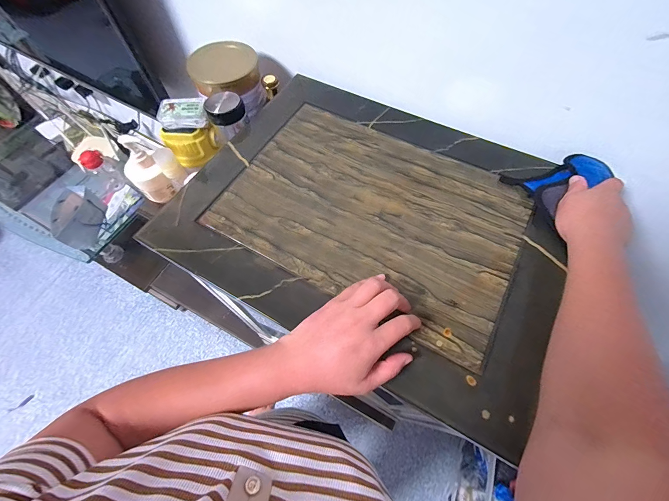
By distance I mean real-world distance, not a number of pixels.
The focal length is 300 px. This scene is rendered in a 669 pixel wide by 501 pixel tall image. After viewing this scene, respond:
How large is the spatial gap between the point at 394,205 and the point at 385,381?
24.6 cm

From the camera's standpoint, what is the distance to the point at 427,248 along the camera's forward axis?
1.350 feet

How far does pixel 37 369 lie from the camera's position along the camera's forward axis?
138.8 centimetres

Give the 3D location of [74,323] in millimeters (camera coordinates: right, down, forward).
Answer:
(-1281, 361, 1472)

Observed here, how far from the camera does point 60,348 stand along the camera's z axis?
142.6 centimetres

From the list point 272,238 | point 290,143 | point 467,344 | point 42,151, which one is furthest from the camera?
point 42,151

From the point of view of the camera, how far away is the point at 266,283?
0.39m

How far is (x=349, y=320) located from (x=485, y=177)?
0.32 m

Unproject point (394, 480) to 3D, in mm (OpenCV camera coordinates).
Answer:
(239, 915, 1181)

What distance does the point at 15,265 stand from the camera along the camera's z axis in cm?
161.8

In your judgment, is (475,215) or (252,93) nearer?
(475,215)

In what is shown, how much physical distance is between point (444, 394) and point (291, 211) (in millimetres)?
308

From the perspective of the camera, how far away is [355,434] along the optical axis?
1259 mm

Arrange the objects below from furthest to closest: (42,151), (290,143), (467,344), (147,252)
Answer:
(42,151) > (147,252) > (290,143) > (467,344)

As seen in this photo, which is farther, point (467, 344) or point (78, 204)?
point (78, 204)

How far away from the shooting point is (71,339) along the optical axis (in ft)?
4.72

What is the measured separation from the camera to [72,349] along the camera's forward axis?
143.4 centimetres

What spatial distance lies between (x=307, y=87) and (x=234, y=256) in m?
0.36

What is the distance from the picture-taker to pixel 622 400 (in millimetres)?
243

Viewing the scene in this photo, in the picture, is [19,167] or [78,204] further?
[19,167]

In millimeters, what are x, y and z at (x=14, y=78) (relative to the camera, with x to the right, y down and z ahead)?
(-1464, -787, 1364)

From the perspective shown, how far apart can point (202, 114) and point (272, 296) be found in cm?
37.4

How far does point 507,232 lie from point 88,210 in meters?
1.30
